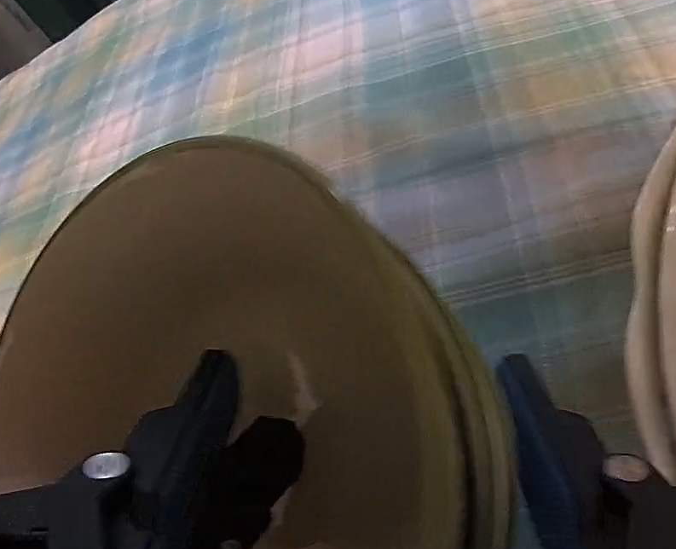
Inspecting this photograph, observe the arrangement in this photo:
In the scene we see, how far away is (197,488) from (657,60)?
0.231 m

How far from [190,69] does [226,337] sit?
261mm

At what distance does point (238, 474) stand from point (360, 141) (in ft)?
0.542

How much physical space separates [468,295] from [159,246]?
10.6cm

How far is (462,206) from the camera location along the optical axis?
0.637ft

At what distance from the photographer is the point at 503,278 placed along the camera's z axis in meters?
0.175

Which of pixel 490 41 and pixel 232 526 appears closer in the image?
pixel 232 526

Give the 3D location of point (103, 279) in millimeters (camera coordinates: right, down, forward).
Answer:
(-59, 2, 123)

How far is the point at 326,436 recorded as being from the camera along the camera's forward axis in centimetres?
11.8

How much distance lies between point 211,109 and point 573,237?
21.5 centimetres

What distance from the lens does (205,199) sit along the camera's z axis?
10.5 cm

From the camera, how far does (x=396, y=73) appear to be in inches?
9.55

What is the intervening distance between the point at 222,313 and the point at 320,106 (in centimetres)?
15.9

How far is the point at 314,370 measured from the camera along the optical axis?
0.384ft

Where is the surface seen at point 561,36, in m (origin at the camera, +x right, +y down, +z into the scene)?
(0.104, -0.110, 0.212)

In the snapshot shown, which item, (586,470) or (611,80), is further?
(611,80)

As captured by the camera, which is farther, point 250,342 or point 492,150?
point 492,150

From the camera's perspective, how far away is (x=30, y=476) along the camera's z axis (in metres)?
0.118

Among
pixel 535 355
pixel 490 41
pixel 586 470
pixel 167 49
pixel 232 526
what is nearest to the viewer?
pixel 586 470

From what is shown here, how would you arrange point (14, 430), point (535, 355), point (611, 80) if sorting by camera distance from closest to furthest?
point (14, 430), point (535, 355), point (611, 80)

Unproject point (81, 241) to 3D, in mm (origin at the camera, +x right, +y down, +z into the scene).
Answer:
(-62, -7, 117)

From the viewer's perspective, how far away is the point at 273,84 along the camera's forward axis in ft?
0.915

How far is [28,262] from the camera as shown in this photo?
304 millimetres
